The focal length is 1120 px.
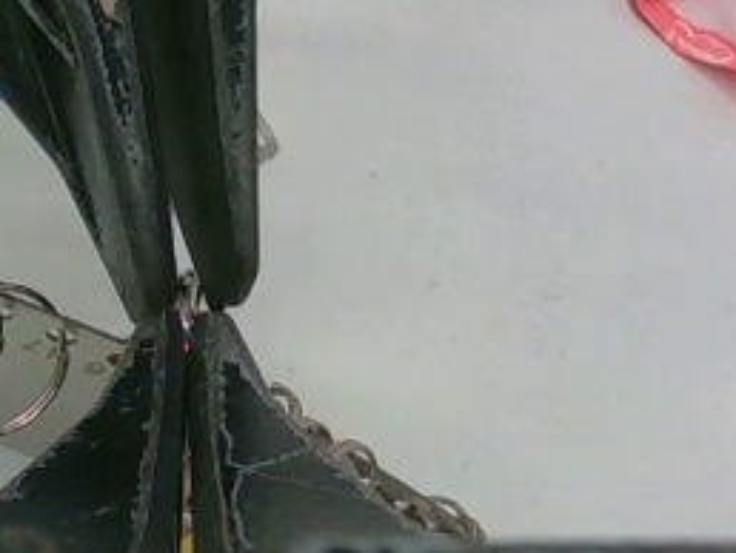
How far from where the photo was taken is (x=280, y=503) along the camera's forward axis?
8.5 centimetres

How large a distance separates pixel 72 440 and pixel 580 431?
277mm

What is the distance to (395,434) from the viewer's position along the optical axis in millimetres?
325

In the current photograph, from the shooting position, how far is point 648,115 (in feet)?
1.493

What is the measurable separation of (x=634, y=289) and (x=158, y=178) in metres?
0.285

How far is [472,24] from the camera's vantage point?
43.8 centimetres

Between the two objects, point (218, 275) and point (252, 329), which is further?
point (252, 329)

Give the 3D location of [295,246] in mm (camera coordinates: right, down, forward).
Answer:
(-23, -9, 344)

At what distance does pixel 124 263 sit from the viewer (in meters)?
0.144

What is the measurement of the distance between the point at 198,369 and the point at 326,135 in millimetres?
259

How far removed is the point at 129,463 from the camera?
9.2cm

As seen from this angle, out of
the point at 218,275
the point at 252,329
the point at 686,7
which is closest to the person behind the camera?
the point at 218,275

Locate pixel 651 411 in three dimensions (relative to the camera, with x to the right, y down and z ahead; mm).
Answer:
(89, 43, 375)

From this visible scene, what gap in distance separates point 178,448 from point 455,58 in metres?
0.341

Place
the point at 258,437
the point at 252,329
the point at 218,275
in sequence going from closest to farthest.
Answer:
the point at 258,437
the point at 218,275
the point at 252,329

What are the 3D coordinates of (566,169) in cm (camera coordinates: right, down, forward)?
(7.0, -3.9, 41.6)

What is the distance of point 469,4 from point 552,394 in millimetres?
167

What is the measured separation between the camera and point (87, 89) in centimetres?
13.4

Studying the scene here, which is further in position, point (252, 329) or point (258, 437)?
point (252, 329)

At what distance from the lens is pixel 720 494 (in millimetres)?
369

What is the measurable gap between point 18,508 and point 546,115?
36.7 centimetres

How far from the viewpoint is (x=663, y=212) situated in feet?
1.402

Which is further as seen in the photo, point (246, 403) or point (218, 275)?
point (218, 275)
